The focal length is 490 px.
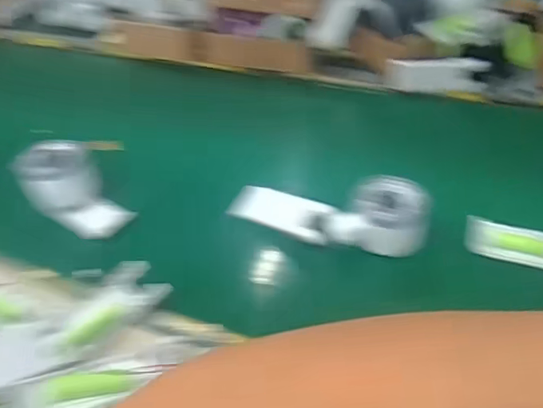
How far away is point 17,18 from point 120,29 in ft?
0.85

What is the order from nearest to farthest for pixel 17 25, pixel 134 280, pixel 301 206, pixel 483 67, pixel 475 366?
pixel 475 366, pixel 134 280, pixel 301 206, pixel 483 67, pixel 17 25

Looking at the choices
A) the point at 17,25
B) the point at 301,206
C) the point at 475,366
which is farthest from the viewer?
the point at 17,25

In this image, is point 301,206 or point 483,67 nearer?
point 301,206

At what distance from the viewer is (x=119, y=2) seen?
0.83 m

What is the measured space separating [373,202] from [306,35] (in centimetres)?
32.4

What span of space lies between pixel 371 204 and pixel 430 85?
285 mm

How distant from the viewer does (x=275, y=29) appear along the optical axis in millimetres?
688

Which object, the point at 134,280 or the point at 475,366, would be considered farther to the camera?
the point at 134,280

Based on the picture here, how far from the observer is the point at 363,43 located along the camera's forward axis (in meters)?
0.67

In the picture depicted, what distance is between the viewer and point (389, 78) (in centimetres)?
65.6

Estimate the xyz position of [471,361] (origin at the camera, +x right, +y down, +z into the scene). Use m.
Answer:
(0.069, 0.054, 0.168)

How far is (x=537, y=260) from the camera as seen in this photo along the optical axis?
16.50 inches

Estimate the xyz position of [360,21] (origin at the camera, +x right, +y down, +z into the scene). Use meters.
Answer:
(0.122, -0.249, 0.670)

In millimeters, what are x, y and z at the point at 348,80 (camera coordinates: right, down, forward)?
(107, -171, 681)

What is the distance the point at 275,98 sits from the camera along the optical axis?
0.72 metres

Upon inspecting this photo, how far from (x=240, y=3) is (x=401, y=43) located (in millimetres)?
242

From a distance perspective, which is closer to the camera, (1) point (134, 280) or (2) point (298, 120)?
(1) point (134, 280)

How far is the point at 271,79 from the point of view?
718mm

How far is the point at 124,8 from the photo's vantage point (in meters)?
0.83

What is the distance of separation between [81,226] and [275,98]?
0.34 meters

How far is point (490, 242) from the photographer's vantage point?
0.45 m

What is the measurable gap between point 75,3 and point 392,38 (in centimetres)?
55.7
